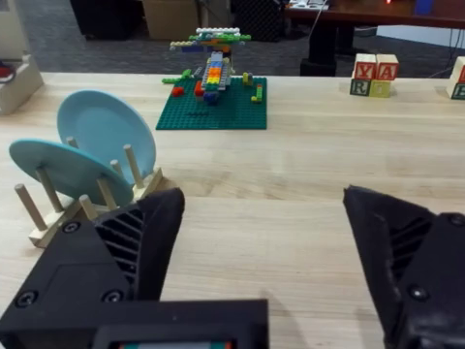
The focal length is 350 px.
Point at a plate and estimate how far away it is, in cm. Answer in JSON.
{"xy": [99, 120], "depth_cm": 36.5}
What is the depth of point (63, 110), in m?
0.37
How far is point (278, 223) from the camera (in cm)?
37.3
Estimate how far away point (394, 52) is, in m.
2.77
